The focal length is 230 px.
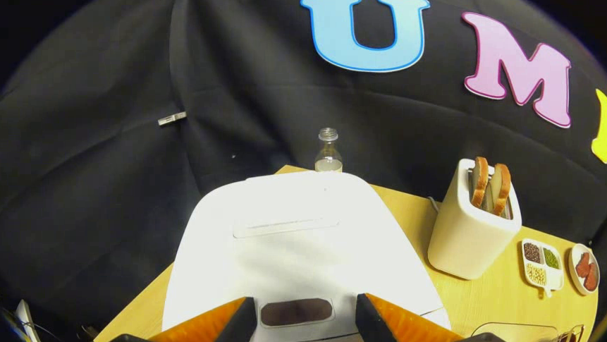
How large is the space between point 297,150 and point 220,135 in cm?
30.1

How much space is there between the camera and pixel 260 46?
21.65 inches

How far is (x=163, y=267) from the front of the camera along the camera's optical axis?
0.73 metres

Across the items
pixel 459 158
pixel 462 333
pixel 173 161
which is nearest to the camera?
pixel 462 333

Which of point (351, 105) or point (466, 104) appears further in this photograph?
point (351, 105)

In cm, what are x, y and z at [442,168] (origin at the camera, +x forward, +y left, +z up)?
(50.5, -35.7, 2.0)

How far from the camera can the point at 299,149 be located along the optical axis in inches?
26.08

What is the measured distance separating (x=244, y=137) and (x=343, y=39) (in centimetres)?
46.7

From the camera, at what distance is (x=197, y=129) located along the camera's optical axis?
758mm

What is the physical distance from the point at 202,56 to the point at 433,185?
85.2 centimetres

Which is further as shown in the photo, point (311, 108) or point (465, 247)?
point (311, 108)

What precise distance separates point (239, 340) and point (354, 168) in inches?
22.22

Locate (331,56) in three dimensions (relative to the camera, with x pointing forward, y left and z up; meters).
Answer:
(0.504, -0.069, 0.334)

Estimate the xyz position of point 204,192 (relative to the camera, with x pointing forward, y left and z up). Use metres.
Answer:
(0.851, 0.405, -0.089)

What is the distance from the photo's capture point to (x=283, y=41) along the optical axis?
529 millimetres

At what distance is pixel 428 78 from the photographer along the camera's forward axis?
428 millimetres

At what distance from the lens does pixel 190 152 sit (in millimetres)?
787

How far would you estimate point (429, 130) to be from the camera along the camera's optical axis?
48.4 cm

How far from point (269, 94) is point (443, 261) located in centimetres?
62.7

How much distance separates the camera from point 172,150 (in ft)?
2.43

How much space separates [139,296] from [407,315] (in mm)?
460

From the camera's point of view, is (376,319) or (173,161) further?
(173,161)

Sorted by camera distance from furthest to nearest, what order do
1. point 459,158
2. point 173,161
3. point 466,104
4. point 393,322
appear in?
point 173,161
point 459,158
point 466,104
point 393,322
